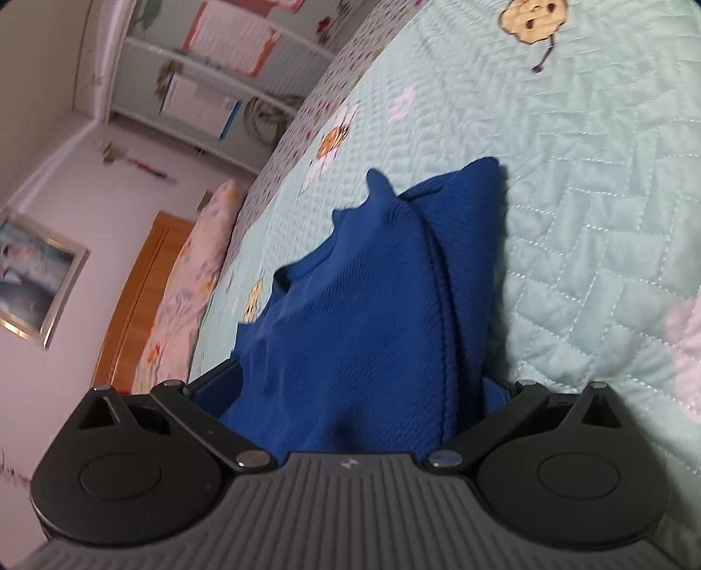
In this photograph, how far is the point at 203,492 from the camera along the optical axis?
0.04 m

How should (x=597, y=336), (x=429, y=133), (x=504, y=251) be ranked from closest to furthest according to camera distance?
(x=597, y=336), (x=504, y=251), (x=429, y=133)

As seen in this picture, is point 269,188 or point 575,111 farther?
point 269,188

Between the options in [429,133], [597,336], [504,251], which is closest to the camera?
[597,336]

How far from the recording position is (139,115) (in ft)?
7.21

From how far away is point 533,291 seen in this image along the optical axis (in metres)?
0.13

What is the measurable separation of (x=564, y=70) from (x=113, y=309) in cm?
230.0

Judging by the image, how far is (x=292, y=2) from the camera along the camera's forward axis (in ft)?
5.13

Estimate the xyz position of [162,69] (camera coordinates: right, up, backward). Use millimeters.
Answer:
(-1498, 1691, -1871)

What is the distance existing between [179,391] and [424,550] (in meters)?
0.08

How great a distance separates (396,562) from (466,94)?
0.946 ft

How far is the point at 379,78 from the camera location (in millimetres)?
452

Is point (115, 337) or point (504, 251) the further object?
point (115, 337)

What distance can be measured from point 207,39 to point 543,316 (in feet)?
8.73

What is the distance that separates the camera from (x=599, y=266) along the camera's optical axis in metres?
0.10

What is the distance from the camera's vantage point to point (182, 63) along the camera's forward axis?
1.87m

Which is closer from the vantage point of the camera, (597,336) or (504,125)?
(597,336)

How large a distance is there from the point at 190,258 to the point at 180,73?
169.3 cm

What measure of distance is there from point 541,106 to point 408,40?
372 millimetres

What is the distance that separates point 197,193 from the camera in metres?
2.48

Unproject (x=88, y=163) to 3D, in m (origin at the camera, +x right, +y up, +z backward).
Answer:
(-2.174, 0.982, -1.922)

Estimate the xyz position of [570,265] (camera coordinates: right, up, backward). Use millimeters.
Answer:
(92, 7, -116)

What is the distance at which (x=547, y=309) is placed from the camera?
4.71 inches
